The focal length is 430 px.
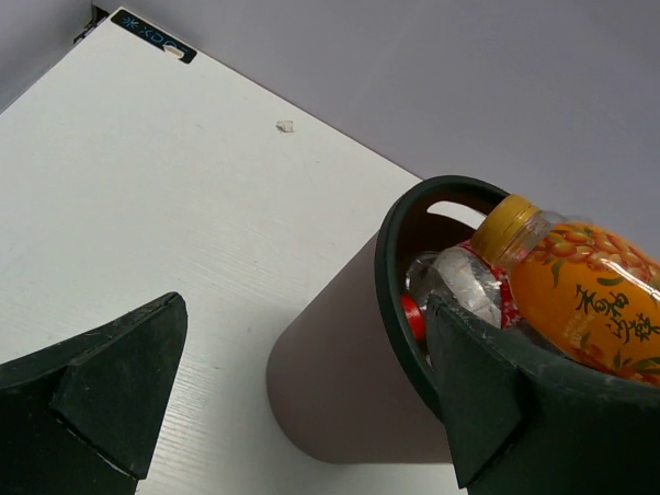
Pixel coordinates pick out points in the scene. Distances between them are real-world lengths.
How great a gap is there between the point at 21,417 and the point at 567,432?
0.085 m

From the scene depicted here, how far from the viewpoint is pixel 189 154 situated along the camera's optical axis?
0.514 meters

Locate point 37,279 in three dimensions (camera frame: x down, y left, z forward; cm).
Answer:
(2.9, 26.1, 37.5)

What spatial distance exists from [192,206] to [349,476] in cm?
33.0

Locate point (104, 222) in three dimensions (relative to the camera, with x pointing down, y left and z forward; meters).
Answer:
(-0.025, 0.227, 0.427)

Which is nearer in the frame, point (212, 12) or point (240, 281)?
point (240, 281)

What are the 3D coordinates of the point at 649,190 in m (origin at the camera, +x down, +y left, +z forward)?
(-0.083, -0.459, 0.624)

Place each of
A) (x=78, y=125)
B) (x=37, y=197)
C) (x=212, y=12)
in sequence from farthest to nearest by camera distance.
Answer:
(x=212, y=12), (x=78, y=125), (x=37, y=197)

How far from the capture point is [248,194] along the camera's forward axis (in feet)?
1.727

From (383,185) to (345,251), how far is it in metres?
0.148

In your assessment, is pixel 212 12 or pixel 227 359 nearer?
pixel 227 359

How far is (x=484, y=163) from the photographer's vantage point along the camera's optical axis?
2.138 ft

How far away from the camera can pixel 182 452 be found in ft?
1.189

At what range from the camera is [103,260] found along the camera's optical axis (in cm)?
40.9

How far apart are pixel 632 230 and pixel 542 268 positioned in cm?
60.1

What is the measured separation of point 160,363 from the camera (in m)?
0.123

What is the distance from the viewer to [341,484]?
16.23 inches

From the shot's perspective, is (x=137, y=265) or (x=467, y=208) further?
(x=137, y=265)

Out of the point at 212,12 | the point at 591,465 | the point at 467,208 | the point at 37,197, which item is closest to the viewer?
the point at 591,465

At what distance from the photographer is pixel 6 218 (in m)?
0.387

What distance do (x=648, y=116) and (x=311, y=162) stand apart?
430 millimetres

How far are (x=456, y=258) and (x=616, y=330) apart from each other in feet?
0.303

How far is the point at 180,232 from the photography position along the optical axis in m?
0.461
